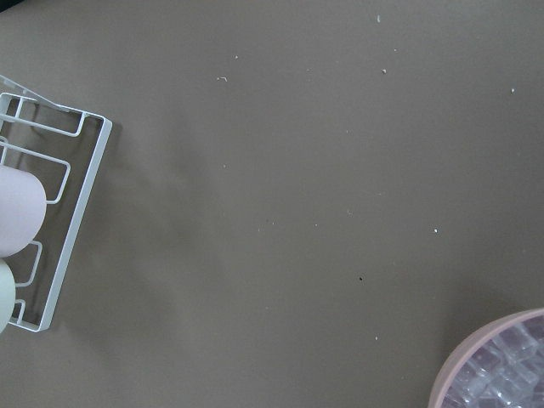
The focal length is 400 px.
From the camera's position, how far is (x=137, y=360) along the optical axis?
385mm

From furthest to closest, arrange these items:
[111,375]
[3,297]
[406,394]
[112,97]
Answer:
1. [112,97]
2. [111,375]
3. [406,394]
4. [3,297]

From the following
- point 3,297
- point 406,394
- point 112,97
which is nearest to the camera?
point 3,297

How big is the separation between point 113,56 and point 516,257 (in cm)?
44.7

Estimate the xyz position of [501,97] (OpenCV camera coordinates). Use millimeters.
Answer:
(213, -101, 367)

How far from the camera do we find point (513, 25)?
373 millimetres

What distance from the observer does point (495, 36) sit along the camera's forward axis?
14.71 inches

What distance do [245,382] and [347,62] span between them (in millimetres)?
323

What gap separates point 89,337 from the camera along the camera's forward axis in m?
0.395

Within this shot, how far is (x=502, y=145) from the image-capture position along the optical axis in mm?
361

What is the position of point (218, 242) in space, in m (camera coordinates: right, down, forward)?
(-0.053, 0.036, 0.388)

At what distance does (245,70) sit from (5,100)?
0.882ft

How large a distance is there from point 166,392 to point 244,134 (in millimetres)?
261

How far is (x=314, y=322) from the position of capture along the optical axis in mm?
367

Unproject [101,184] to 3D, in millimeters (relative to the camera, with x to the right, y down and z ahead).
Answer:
(-178, -22, 412)

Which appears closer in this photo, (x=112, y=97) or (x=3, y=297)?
(x=3, y=297)

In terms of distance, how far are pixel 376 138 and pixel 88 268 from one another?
31.6 cm

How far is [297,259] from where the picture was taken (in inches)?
14.78

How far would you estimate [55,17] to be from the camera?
1.456 ft

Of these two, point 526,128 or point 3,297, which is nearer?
point 3,297

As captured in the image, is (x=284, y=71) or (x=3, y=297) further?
(x=284, y=71)

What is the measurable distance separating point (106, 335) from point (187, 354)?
85mm

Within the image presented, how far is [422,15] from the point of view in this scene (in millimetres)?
386
